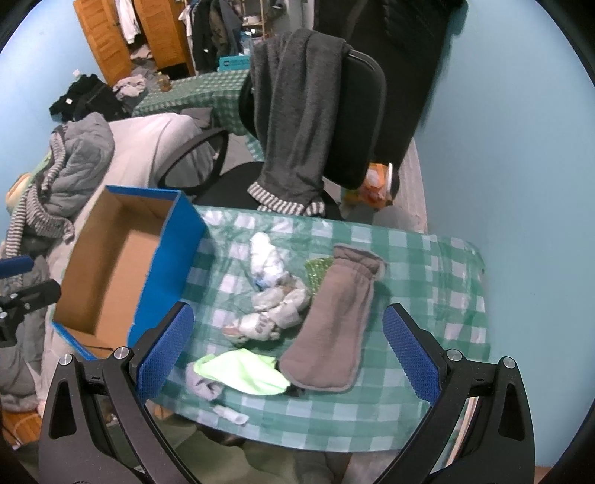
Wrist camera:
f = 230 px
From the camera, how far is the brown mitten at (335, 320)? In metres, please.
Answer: approximately 0.280 metres
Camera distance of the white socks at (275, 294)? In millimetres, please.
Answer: approximately 314 millimetres
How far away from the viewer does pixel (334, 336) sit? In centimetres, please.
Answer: approximately 27.9 centimetres
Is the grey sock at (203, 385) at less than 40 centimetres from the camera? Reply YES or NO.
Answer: YES
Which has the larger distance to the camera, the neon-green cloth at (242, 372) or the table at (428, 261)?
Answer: the table
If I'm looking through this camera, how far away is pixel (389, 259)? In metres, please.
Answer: approximately 0.367 metres
